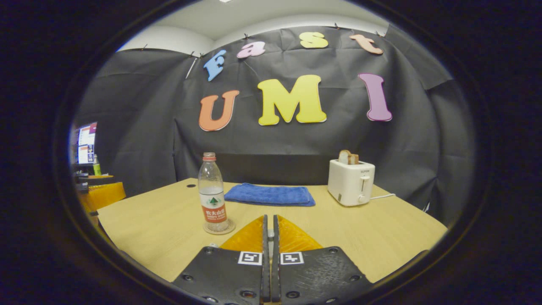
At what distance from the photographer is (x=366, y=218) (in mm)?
325

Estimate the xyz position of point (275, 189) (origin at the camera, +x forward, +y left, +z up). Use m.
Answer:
(0.599, -0.034, -0.116)

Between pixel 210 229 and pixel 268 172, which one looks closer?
pixel 210 229

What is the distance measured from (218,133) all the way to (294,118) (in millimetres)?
441

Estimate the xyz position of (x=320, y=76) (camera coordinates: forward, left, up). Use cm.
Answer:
(53.6, -26.6, 50.7)

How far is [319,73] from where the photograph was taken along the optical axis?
53.3 centimetres

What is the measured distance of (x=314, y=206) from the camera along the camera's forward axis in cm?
46.7

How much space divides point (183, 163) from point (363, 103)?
110.3 centimetres

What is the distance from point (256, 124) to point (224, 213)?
0.548 m

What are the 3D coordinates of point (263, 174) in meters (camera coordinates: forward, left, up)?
(0.743, 0.026, -0.052)

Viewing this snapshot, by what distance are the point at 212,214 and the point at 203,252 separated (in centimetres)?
24.9

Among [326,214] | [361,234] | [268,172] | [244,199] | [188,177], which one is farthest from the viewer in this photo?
[188,177]

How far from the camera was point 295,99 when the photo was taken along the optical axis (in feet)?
2.001

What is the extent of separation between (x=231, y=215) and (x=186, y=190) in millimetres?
342

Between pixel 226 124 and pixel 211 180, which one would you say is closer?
pixel 211 180

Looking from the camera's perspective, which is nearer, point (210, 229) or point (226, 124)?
point (210, 229)

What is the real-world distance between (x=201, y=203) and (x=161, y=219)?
7.74 inches

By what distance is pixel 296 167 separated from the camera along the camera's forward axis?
0.683 m

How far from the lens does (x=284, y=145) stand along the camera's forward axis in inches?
26.39

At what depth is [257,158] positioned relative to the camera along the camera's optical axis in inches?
28.38

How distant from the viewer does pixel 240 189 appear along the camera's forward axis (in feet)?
1.901

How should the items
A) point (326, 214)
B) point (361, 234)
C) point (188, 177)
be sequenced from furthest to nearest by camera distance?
point (188, 177) → point (326, 214) → point (361, 234)

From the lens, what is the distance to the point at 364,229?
0.271 m
